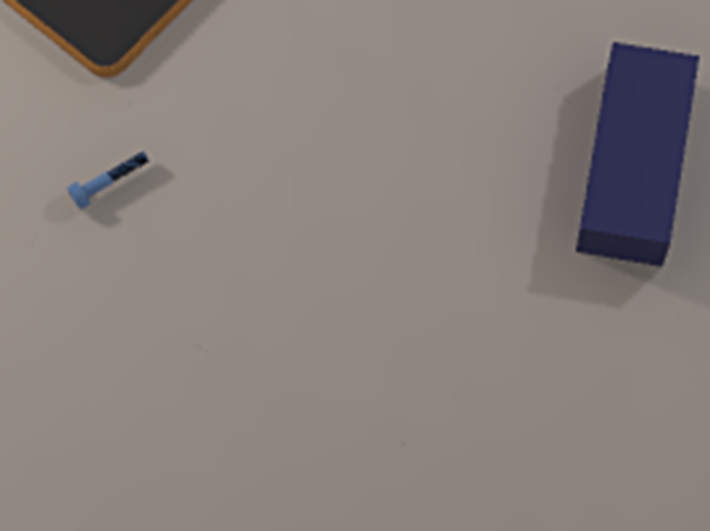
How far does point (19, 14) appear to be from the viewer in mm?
978

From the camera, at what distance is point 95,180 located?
943 mm

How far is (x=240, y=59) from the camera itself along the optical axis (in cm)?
97.2

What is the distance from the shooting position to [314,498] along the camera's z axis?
902mm

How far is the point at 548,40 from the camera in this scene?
973mm

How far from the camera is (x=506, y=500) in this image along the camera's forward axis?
0.901 meters

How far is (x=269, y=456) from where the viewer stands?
2.982 ft
